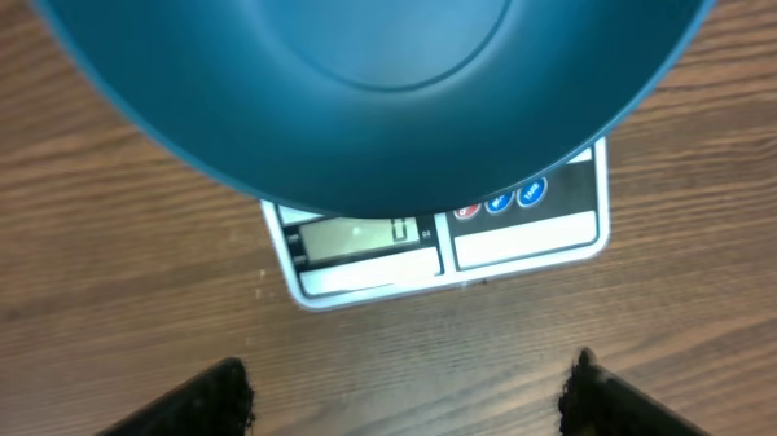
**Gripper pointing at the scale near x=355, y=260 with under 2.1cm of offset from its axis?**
No.

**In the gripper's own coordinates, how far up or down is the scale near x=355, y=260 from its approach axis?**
2.5cm down.

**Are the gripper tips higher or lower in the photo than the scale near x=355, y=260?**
Lower.

